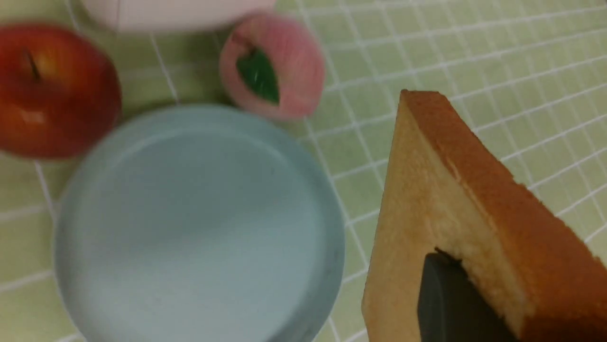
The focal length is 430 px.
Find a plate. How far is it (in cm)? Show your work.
Position in the image: (199, 248)
Edges: (57, 223), (343, 223)
Size in the image = 343 - 57 = 286 px
True size ≈ 19.4 cm
Depth = focal length × true size / size in the image = 430 × 19.4 / 286 = 29.2 cm
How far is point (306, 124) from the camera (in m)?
0.368
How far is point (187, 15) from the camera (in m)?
0.279
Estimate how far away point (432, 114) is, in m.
0.138
